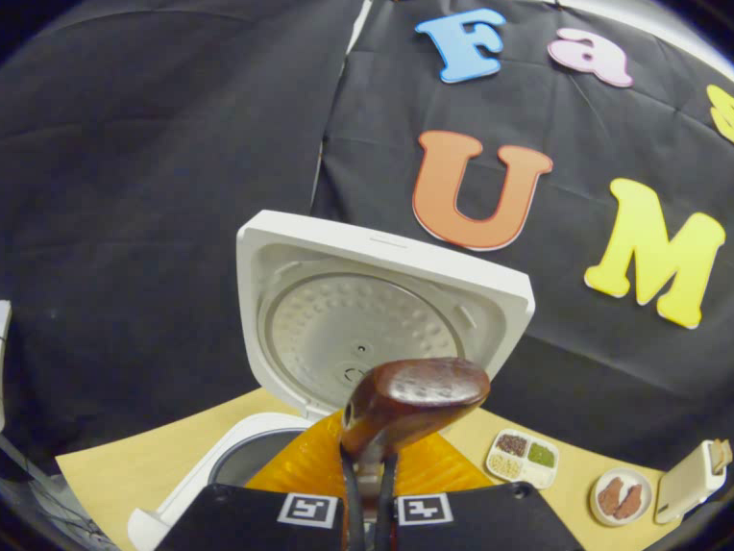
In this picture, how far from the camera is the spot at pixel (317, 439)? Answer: 10.6 cm
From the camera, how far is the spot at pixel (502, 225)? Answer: 67.6 cm
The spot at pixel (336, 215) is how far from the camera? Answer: 88.4 cm
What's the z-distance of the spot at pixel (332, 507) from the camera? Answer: 5.9 cm
